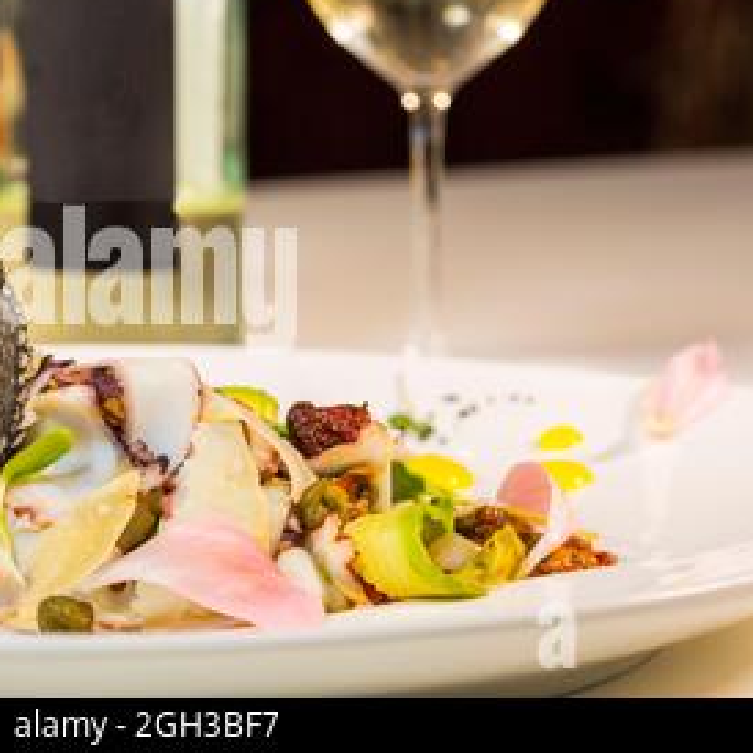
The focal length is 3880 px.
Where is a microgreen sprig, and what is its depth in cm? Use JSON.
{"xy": [4, 485], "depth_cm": 77.0}
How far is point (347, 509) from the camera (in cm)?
78.2
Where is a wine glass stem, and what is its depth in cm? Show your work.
Position in the image: (427, 218)
Edges: (427, 92), (427, 355)
Apparent size = 355 − 92 = 263 px
True size ≈ 7.5 cm
Distance = focal length × true size ÷ apparent size = 3880 × 7.5 ÷ 263 = 110.6 cm
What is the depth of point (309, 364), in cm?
95.2
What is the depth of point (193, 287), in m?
1.098
